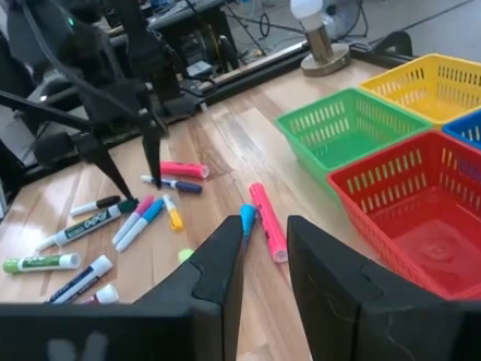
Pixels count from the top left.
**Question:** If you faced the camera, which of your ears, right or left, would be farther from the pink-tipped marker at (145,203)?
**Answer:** Left

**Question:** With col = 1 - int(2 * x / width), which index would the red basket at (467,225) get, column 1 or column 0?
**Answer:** Column 0

